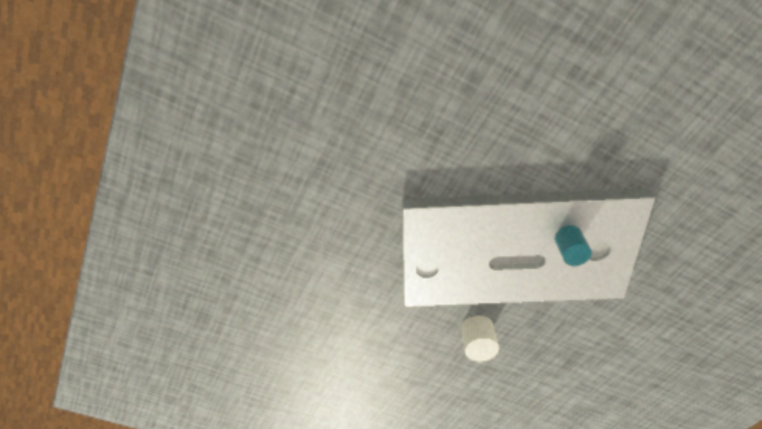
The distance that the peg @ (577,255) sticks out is 2.4 cm.
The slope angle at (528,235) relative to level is 0 deg.
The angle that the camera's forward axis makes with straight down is 34 deg.
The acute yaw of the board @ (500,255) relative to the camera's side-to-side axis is 2 deg.
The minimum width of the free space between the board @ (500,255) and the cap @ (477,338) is 2.8 cm.
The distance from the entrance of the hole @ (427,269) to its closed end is 0.3 cm.
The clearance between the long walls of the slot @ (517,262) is 1.4 cm.
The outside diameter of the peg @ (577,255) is 2.1 cm.
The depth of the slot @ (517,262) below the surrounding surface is 0.6 cm.
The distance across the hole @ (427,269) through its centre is 1.9 cm.
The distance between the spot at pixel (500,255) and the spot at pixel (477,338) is 8.2 cm.
